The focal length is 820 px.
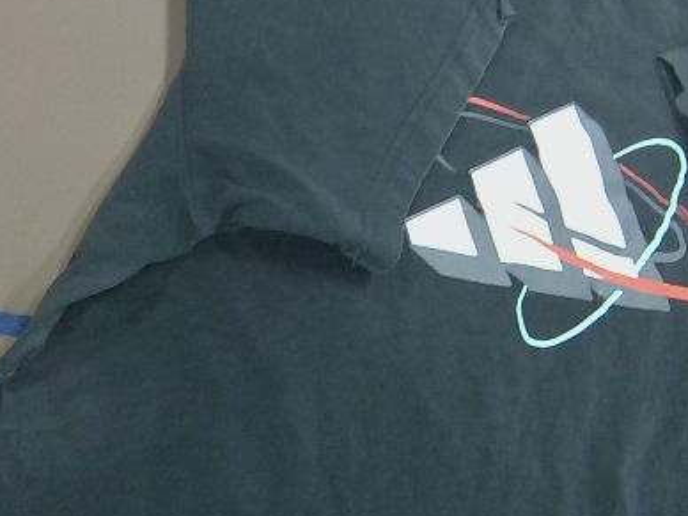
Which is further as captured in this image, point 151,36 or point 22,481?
point 151,36

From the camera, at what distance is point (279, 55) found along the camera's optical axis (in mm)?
414

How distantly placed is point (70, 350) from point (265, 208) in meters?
0.106

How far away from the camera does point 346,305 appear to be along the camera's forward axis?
15.77 inches

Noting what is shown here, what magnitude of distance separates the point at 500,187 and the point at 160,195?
18.8 centimetres

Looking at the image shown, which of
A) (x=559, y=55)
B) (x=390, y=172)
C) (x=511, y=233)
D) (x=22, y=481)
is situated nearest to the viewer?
(x=22, y=481)

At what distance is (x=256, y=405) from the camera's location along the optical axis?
371 mm

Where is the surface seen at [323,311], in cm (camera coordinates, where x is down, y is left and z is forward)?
(2.5, 1.0, 39.5)

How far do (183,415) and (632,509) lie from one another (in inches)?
9.52

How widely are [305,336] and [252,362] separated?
0.030 metres

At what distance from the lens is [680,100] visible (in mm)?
515

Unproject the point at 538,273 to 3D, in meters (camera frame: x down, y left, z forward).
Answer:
(0.009, -0.103, 0.451)

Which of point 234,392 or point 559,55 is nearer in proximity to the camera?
point 234,392

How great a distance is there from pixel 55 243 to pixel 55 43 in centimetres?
9.5

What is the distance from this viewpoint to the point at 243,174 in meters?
0.377

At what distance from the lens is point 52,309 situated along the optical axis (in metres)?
0.330

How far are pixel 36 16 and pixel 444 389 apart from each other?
262 millimetres

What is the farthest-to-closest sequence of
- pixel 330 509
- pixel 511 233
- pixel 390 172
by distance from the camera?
1. pixel 511 233
2. pixel 390 172
3. pixel 330 509

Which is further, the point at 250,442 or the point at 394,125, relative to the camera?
the point at 394,125

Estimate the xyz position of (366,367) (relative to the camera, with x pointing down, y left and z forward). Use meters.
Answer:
(0.053, -0.010, 0.397)

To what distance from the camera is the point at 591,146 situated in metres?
0.485

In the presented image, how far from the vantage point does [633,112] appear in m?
0.504

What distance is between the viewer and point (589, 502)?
0.429m
